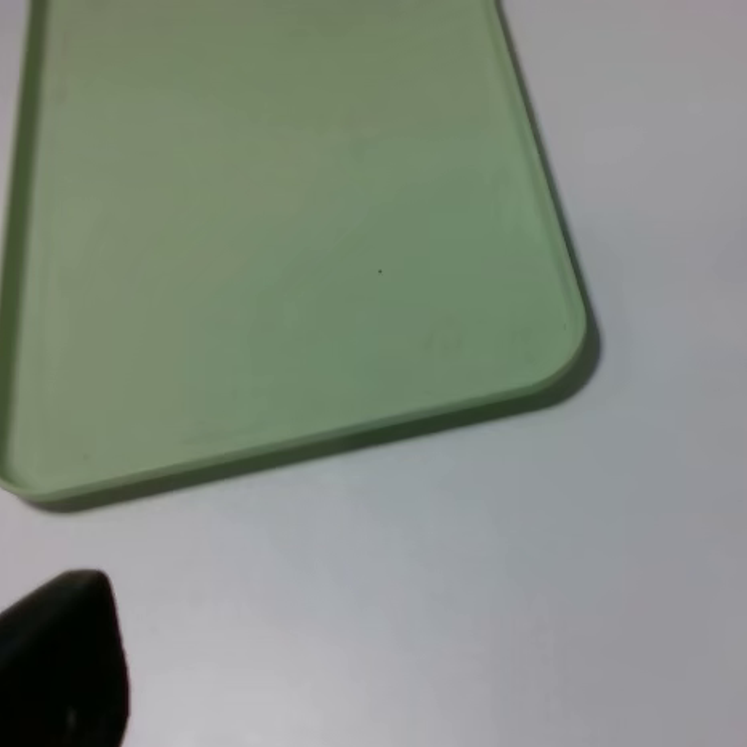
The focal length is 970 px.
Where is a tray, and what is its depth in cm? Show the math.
Location: (286, 241)
Opposite edges: (5, 251), (566, 251)
Apparent size = 566 - 5 = 561 px
True size ~ 26.4 cm
Distance from the camera = focal length * true size / apparent size = 970 * 26.4 / 561 = 45.6 cm
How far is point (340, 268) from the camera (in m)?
0.448
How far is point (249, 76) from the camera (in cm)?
51.7
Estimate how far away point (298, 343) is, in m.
0.430
